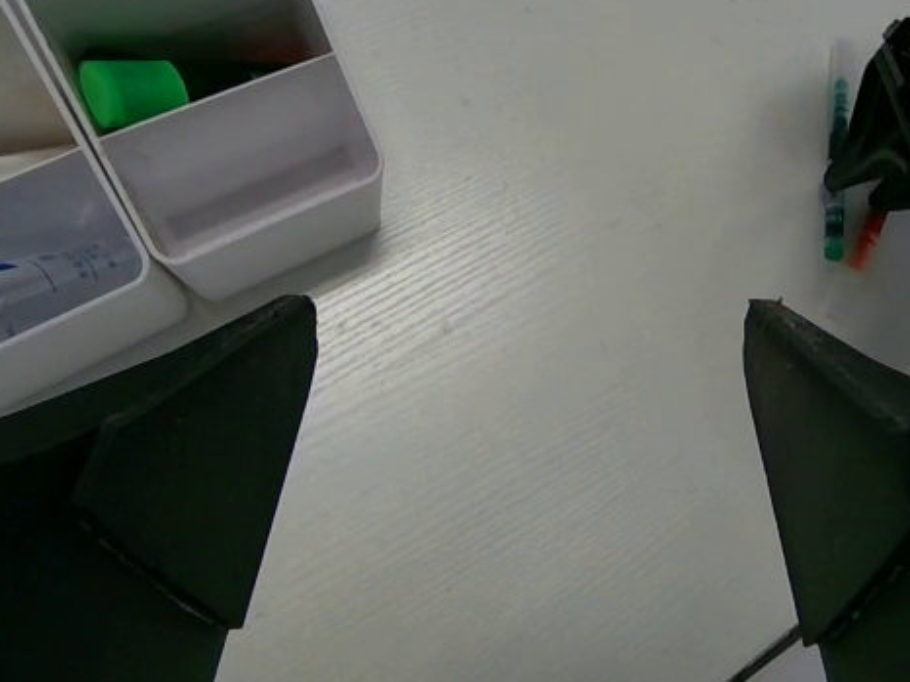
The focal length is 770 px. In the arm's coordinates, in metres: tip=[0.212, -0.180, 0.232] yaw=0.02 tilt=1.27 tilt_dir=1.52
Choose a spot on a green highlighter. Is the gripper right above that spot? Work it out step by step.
Green highlighter: pixel (133, 88)
Going straight down, the gripper lands at: (434, 436)
Offset right in the image ≈ -0.126 m
Offset up in the image ≈ 0.111 m
Image right, in the arm's axes = (cos(yaw), sin(yaw)) = (cos(0.02), sin(0.02)) = (1.000, 0.020)
Image up, in the arm's axes = (-sin(yaw), cos(yaw)) = (-0.020, 1.000)
Move = offset right × image right + offset up × image up = -0.126 × (1.000, 0.020) + 0.111 × (-0.020, 1.000) = (-0.128, 0.108) m
Target = tip + move = (0.212, -0.180) + (-0.128, 0.108) = (0.084, -0.072) m
Length of the move = √((-0.128)² + 0.108²) = 0.167 m
Lined up (within 0.02 m)? 0.167 ≥ 0.02, so no
